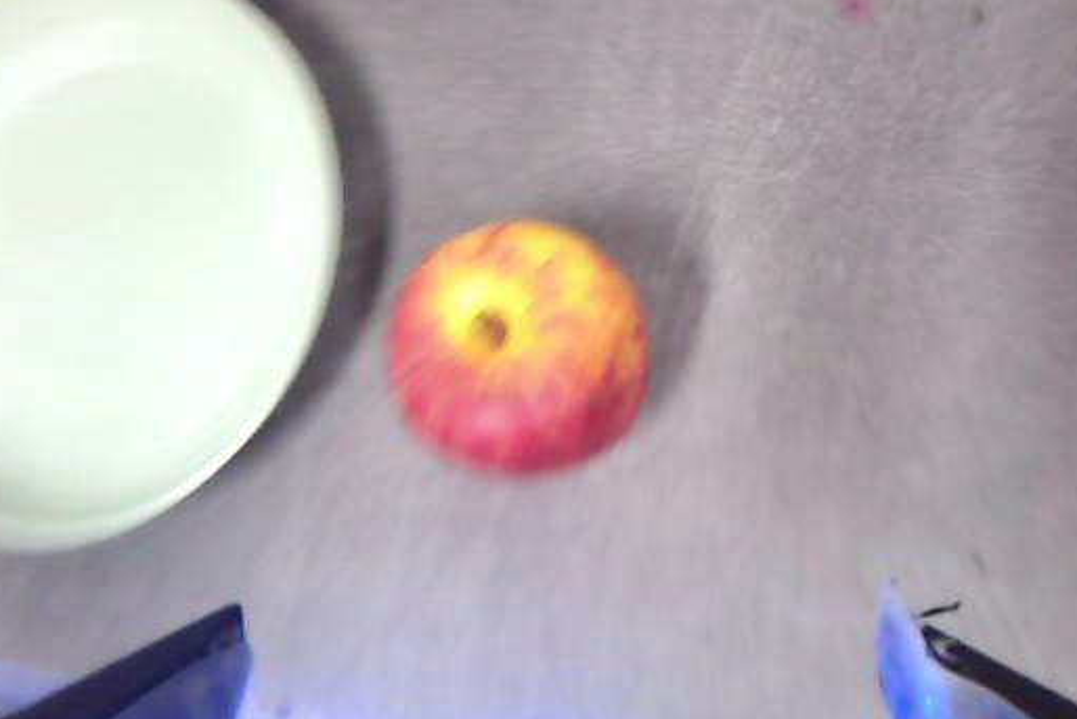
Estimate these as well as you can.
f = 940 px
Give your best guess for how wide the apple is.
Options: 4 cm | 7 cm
7 cm
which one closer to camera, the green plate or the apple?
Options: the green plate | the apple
the apple
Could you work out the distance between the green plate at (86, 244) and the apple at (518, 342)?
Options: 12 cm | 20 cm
20 cm
